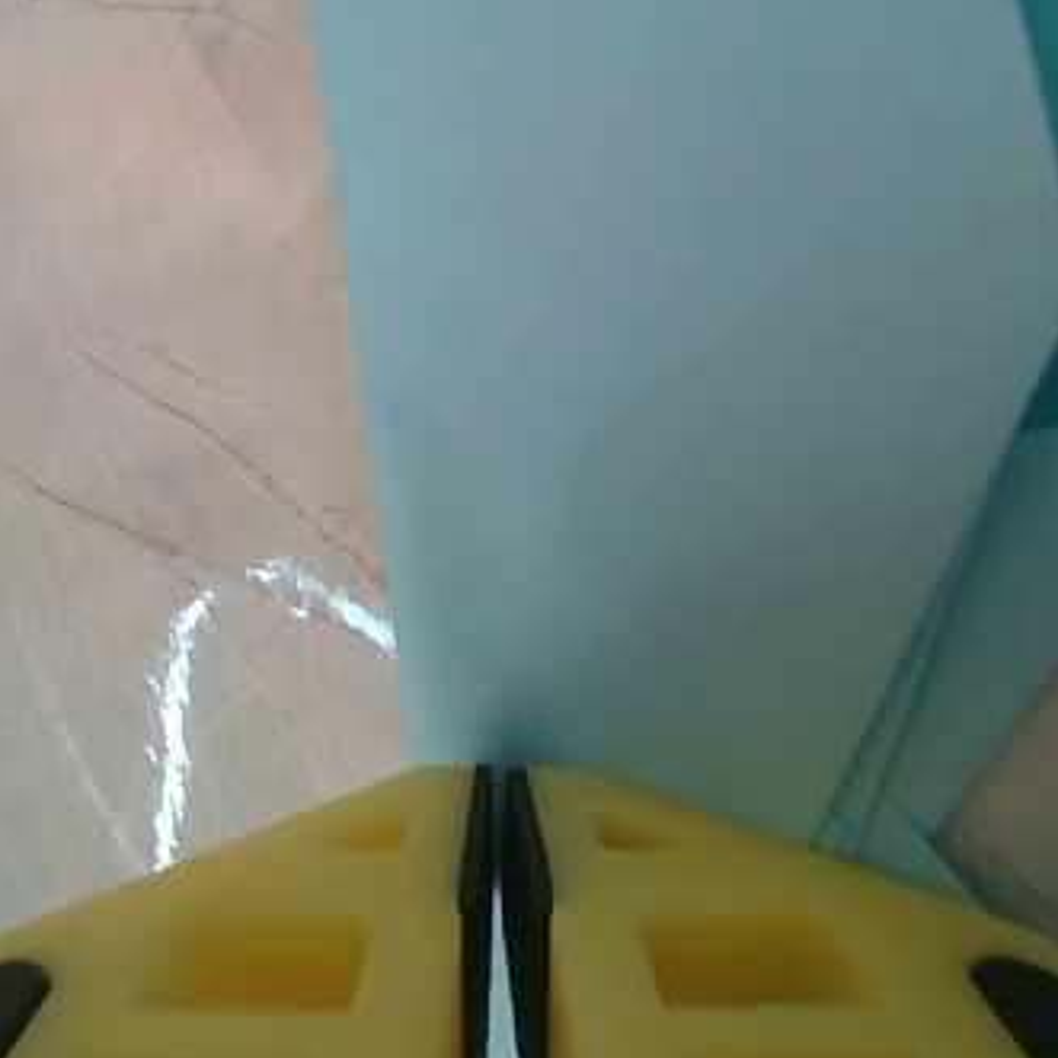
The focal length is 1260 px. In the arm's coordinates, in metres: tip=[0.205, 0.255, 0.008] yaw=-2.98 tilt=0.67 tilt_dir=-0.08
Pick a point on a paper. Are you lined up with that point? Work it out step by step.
Paper: pixel (711, 247)
Where the gripper would land if lowered vertically: (516, 822)
Offset right in the picture ~ 0.015 m
Offset up in the picture ~ 0.046 m
Picture right, in the arm's axes = (cos(yaw), sin(yaw)) = (cos(-2.98), sin(-2.98)) = (-0.987, -0.161)
Picture up, in the arm's axes = (-sin(yaw), cos(yaw)) = (0.161, -0.987)
Move = offset right * picture right + offset up * picture up = 0.015 * (-0.987, -0.161) + 0.046 * (0.161, -0.987) = (-0.007, -0.048) m
Goal = tip + move = (0.205, 0.255) + (-0.007, -0.048) = (0.198, 0.207) m
Length of the move = sqrt((-0.007)**2 + (-0.048)**2) = 0.049 m
Lined up (within 0.02 m)? 0.049 >= 0.02, so no
